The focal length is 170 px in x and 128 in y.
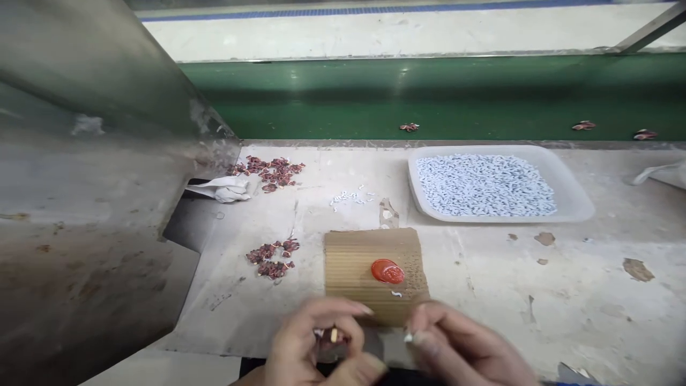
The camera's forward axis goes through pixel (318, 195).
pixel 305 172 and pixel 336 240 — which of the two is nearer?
pixel 336 240

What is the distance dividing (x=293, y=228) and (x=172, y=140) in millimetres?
217

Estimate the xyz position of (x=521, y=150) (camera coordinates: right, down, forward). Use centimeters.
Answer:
(33.7, -10.0, 28.2)

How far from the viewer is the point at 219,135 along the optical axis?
278mm

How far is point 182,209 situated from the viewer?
0.30m

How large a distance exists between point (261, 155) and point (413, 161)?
272 millimetres

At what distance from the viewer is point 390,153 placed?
12.93 inches

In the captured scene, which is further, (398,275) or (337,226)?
(337,226)

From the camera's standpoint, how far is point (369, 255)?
0.811 feet

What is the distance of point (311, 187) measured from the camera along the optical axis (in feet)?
0.99

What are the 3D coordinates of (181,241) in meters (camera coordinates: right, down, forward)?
(-0.222, 0.099, 0.273)

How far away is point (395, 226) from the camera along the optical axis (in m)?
0.27

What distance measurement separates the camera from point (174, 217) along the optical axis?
0.955 feet

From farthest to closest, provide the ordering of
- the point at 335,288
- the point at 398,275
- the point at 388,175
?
1. the point at 388,175
2. the point at 335,288
3. the point at 398,275

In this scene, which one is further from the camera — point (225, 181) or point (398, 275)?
point (225, 181)

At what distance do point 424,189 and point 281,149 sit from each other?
0.27m

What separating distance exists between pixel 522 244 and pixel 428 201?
0.17 metres

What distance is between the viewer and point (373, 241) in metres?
0.26

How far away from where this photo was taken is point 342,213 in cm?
27.9

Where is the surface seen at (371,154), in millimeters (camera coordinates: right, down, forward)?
(100, -106, 329)

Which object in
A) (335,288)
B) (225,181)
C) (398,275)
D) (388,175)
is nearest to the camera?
(398,275)

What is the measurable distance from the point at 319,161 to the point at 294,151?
59 millimetres

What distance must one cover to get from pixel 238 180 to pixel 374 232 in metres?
0.25
